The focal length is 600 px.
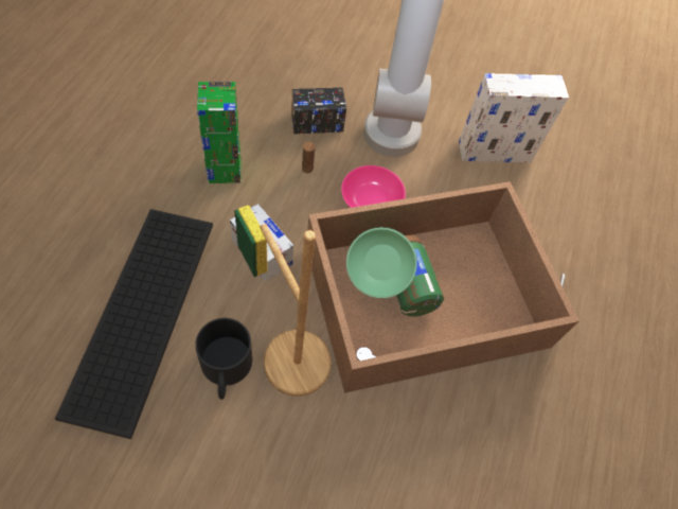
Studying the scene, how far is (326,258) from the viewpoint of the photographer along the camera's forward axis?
1.044 m

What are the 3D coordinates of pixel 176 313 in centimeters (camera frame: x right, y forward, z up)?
(-29.5, 107.8, -10.7)

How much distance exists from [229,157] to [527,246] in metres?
0.597

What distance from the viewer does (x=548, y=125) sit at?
49.47 inches

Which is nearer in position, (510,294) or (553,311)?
(553,311)

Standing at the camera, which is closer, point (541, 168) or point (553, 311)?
point (553, 311)

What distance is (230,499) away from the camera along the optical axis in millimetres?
940

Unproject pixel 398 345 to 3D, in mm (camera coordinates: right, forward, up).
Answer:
(109, 1100, -166)

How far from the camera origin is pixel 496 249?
4.027 feet

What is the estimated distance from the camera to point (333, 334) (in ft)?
3.466

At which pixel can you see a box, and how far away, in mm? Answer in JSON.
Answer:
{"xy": [219, 130], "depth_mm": 1115}

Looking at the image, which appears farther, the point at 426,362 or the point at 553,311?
the point at 553,311

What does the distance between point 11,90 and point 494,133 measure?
3.526ft

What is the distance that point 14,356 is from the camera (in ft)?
3.353

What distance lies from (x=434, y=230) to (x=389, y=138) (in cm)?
23.5

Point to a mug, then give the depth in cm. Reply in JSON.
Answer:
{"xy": [224, 352], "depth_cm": 105.9}

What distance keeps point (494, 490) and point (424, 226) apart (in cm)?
50.0

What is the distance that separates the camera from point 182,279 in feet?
3.643

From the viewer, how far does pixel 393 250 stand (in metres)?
1.101
